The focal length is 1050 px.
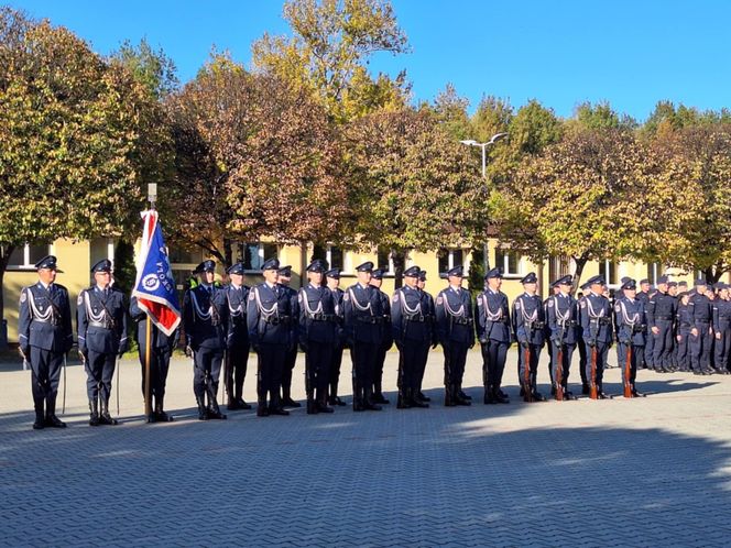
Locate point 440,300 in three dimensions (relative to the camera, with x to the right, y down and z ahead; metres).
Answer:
(1.11, 0.40, 15.52)

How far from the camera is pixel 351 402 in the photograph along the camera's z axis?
631 inches

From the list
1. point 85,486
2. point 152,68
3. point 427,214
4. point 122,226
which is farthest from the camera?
point 152,68

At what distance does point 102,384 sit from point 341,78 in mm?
37575

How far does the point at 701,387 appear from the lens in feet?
61.6

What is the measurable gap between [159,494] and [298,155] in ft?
73.3

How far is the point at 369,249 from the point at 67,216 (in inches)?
452

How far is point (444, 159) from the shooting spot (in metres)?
33.8

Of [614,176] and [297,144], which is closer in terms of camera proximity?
[297,144]

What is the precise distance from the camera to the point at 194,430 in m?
12.4

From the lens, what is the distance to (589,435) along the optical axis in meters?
12.0

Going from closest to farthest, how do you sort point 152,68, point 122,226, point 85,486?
point 85,486 < point 122,226 < point 152,68

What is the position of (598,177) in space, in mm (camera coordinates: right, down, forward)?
(7882, -3261, 35562)

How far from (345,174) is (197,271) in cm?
1904

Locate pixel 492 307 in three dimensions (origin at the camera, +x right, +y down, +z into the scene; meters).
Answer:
(1.89, 0.50, 15.59)

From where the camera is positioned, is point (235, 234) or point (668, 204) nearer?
point (235, 234)

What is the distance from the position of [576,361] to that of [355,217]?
10.3 metres

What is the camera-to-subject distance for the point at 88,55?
26.8 metres

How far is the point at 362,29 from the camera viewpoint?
48.2 m

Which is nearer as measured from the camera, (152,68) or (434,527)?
(434,527)

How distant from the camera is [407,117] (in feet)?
115

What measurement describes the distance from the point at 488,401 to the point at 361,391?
7.05ft

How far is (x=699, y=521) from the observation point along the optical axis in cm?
732
